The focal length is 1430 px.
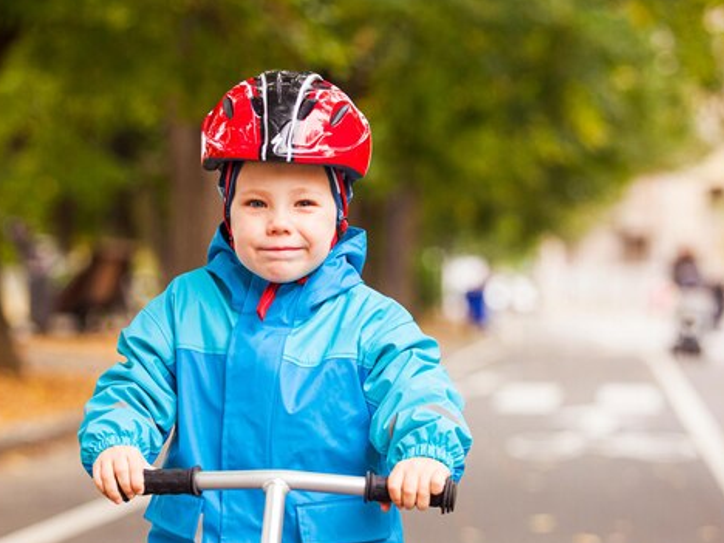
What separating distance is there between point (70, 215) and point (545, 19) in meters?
16.3

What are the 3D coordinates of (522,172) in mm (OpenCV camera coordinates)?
(2946, -1823, 26483)

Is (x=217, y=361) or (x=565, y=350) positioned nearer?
(x=217, y=361)

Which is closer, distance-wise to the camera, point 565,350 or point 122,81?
point 122,81

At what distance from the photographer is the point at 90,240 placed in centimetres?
3327

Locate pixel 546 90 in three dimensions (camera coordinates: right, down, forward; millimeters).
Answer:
(2390, -2341, 18614)

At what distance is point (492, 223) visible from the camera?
37.3 m

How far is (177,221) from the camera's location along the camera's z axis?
15.8 metres

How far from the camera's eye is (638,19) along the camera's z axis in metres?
18.7

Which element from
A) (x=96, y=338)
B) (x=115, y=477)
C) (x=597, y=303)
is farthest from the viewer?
(x=597, y=303)

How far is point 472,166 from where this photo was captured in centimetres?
2336

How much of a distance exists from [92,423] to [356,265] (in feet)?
2.37

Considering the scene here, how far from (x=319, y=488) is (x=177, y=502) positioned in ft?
1.44

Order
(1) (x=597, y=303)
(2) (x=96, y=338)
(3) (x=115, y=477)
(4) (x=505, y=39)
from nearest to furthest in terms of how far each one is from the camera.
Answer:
1. (3) (x=115, y=477)
2. (4) (x=505, y=39)
3. (2) (x=96, y=338)
4. (1) (x=597, y=303)

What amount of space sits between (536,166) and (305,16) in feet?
56.7

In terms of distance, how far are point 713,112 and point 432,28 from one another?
6079 millimetres

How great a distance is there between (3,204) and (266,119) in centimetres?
2617

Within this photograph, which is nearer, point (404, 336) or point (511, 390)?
point (404, 336)

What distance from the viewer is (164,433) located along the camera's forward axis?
9.91 ft

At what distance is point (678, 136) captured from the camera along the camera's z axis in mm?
27616

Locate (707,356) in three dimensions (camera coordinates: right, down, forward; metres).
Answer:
(6.00, 1.48, 25.09)

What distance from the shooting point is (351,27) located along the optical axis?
16.6 meters

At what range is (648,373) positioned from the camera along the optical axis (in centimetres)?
2040
